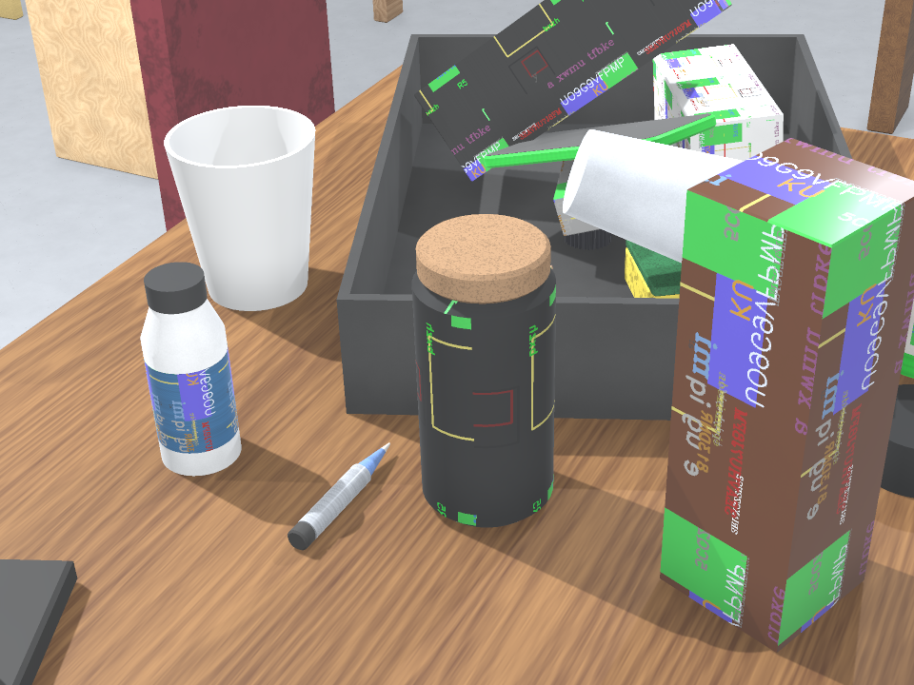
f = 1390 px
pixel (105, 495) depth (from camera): 725 mm
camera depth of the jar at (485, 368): 636 mm
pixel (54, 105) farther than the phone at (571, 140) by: 2033 mm
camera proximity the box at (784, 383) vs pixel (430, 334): The box at (784, 383)
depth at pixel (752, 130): 911 mm
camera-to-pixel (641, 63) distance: 906 mm
